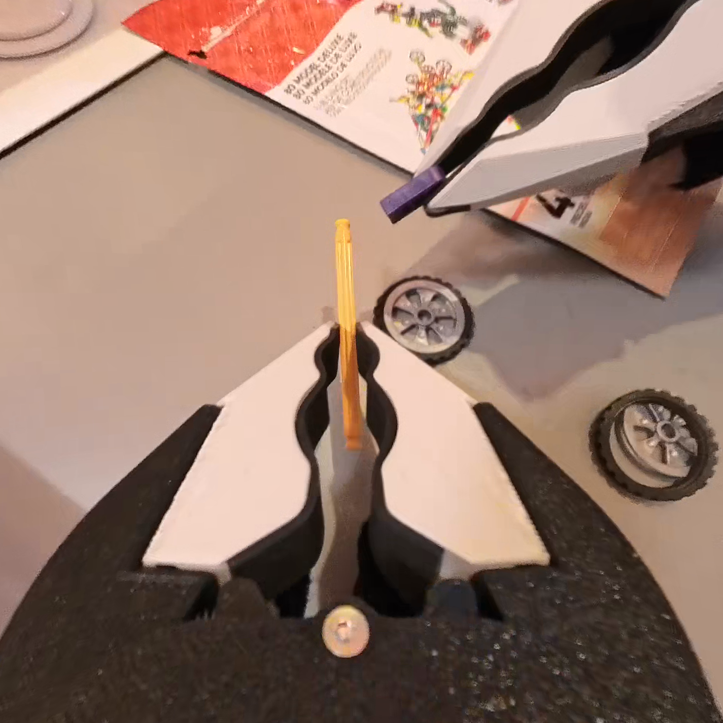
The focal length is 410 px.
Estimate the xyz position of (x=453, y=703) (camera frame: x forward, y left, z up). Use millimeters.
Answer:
(44, -10, -38)

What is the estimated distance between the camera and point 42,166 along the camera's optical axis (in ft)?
0.724

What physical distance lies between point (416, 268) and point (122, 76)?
0.217 metres

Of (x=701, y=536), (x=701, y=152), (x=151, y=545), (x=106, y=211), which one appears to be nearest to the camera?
(x=151, y=545)

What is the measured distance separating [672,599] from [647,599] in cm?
14.0

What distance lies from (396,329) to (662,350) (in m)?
0.131

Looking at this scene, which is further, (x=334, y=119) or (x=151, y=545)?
(x=334, y=119)

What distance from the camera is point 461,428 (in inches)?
3.49

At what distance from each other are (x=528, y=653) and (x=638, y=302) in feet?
0.697

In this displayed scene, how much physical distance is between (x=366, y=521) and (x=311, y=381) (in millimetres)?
85

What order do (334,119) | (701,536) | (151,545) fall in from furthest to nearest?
(334,119), (701,536), (151,545)

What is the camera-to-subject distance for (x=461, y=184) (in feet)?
0.457

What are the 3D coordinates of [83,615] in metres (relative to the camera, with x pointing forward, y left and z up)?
(0.055, 0.039, -0.035)

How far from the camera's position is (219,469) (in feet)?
0.255

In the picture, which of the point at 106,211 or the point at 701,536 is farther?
the point at 106,211

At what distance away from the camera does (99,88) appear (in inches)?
9.48

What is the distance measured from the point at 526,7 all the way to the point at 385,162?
0.115m

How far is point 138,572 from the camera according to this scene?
0.060m

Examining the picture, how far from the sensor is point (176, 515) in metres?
0.069

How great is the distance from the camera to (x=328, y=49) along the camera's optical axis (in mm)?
263

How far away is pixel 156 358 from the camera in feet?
0.599

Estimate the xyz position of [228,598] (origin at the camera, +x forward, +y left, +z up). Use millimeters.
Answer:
(57, 19, -33)

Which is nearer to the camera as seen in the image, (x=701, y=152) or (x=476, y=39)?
(x=701, y=152)
